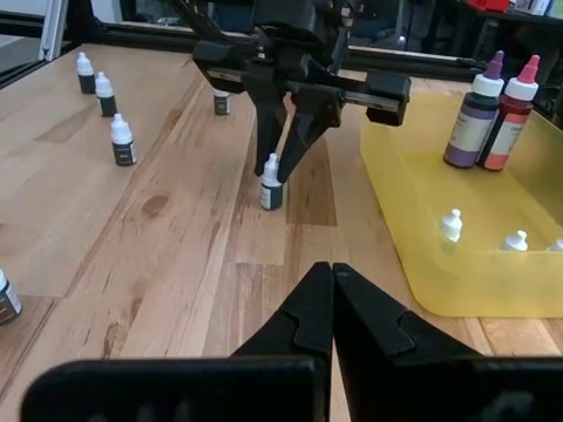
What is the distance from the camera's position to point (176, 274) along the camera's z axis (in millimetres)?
266

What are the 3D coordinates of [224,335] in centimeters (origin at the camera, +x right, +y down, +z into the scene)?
(-3.4, 7.5, 22.9)

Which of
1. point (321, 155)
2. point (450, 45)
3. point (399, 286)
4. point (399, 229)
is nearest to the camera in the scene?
point (399, 286)

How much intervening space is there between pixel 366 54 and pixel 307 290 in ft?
2.324

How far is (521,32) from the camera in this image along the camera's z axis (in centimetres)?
242.9

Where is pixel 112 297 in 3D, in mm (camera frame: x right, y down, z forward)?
(-109, 56, 246)

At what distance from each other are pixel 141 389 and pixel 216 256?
0.252 meters

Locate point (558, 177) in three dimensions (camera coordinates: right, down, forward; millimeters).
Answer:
(268, -32, 356)

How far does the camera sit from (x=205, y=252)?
0.286m

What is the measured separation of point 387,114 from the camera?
307 mm

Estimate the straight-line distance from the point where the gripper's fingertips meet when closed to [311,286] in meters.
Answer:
0.024

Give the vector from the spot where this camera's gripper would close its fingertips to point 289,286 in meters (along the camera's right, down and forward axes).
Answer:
(-0.008, 0.034, 0.155)

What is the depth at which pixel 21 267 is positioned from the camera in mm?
261

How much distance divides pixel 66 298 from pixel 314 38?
0.248 meters

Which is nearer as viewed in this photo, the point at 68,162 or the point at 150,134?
the point at 68,162

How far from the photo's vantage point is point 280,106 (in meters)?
0.319

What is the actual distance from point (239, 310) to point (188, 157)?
0.205m

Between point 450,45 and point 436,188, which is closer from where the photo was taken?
point 436,188

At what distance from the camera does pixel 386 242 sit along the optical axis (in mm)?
309

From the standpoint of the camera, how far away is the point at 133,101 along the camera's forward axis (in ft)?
1.647

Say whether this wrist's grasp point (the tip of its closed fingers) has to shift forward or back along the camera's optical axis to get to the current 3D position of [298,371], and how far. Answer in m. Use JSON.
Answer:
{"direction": "back", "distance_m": 0.075}

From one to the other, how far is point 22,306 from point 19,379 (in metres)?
0.052

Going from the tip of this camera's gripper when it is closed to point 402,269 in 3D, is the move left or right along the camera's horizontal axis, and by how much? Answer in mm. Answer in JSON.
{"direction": "right", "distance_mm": 79}

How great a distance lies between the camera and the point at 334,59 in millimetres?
315

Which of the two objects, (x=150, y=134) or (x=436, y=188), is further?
(x=150, y=134)

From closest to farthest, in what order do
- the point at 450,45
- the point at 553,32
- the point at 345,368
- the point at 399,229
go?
the point at 345,368 < the point at 399,229 < the point at 553,32 < the point at 450,45

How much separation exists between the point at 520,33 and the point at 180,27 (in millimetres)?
2597
